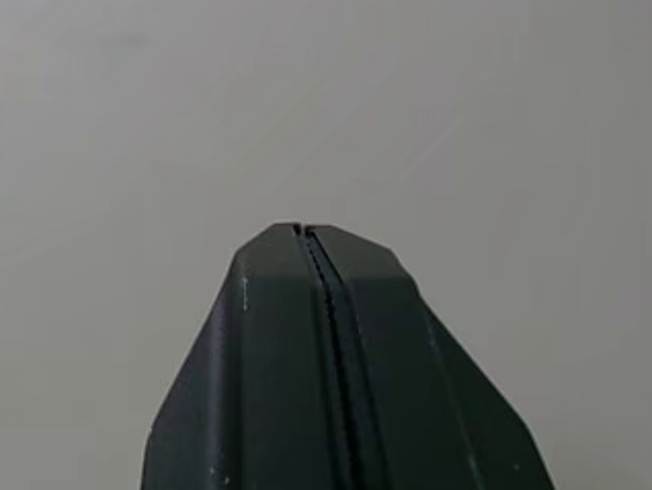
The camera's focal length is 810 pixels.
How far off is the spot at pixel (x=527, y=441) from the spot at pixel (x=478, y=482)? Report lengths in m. Measured point to point, the spot at pixel (x=478, y=482) and the spot at pixel (x=527, y=441) are 0.007 meters apart.
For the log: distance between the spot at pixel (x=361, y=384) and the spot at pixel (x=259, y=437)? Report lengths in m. The distance from the spot at pixel (x=361, y=384) to the spot at pixel (x=259, y=437) is 0.010 meters.
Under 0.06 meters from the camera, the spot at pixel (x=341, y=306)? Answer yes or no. No
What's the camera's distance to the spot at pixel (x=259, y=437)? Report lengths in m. The image puts the spot at pixel (x=259, y=437) at a depth of 0.062 meters.
